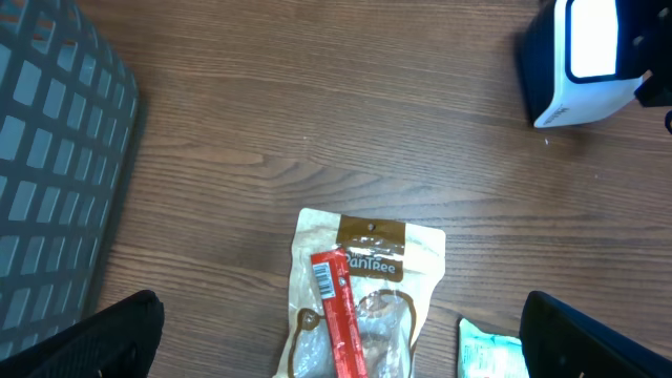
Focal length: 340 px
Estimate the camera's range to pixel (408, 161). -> Depth: 37.7 centimetres.
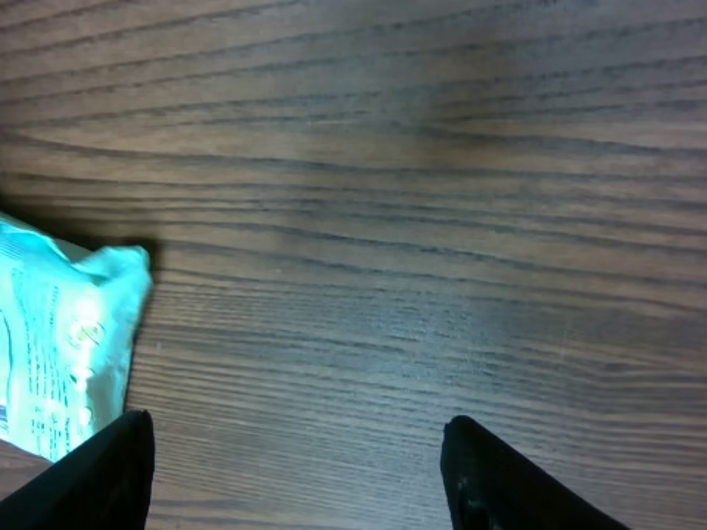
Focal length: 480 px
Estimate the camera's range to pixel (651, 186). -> Depth: 13.3 centimetres.
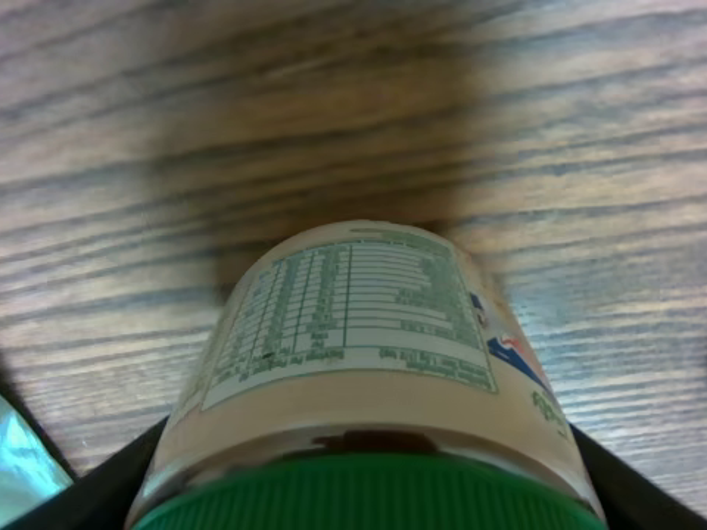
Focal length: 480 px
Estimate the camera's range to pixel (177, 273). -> Depth: 11.0 centimetres.
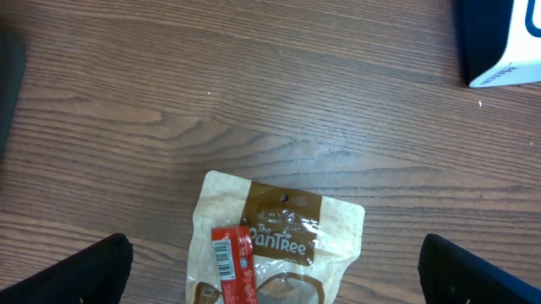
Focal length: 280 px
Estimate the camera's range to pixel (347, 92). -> Depth: 27.3 centimetres.
